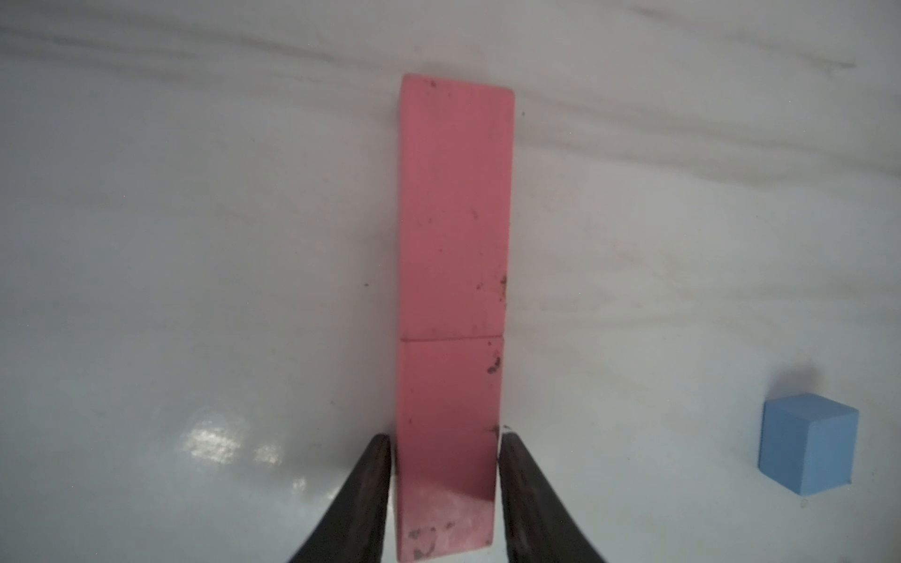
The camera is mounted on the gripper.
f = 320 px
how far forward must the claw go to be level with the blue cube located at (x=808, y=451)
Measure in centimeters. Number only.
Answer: 1.7
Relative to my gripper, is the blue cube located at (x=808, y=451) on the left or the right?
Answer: right
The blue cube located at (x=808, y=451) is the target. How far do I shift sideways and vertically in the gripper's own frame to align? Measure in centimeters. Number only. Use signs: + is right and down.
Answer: [13.9, 2.4]
